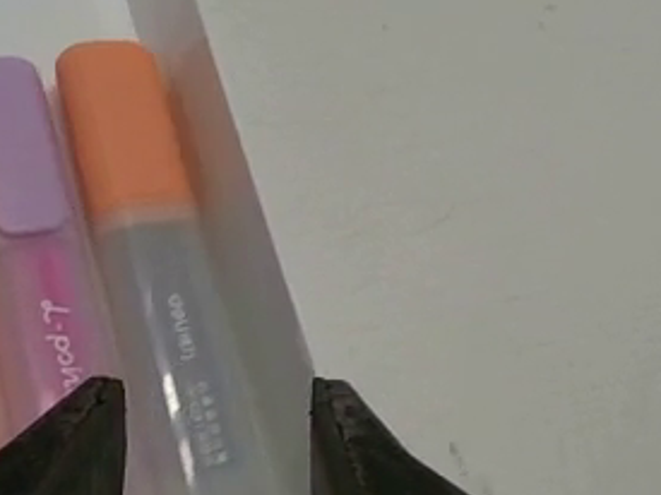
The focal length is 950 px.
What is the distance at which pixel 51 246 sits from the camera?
0.618 ft

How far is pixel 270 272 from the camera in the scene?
20.6cm

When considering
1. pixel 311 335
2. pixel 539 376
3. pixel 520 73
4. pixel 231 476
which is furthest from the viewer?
pixel 520 73

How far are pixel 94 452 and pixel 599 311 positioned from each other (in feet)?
0.584

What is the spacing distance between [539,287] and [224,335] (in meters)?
0.098

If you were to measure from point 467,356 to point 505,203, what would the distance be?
1.97 inches

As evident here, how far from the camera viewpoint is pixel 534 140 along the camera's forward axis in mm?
282

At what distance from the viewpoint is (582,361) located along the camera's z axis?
0.837ft

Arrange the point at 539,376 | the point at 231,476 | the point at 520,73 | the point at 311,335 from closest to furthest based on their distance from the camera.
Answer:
the point at 231,476, the point at 311,335, the point at 539,376, the point at 520,73

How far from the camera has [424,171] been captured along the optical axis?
0.852ft

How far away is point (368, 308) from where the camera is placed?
9.22 inches

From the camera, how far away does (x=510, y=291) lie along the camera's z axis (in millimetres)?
255

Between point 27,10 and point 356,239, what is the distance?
0.322ft

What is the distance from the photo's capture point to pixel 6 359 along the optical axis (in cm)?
17.8

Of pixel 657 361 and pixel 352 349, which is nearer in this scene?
pixel 352 349

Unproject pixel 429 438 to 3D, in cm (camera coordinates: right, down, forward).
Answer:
(2.3, 4.6, 22.6)

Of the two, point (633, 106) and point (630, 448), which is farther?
point (633, 106)

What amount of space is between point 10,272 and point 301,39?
0.114 meters

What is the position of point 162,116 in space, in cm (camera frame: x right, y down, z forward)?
(-3.8, -2.9, 21.0)

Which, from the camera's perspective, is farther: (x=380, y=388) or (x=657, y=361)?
(x=657, y=361)

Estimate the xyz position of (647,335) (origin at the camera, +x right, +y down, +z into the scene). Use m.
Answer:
(0.087, 0.025, 0.269)

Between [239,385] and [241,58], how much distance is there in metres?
0.093

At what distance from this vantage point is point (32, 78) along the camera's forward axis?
0.664 feet
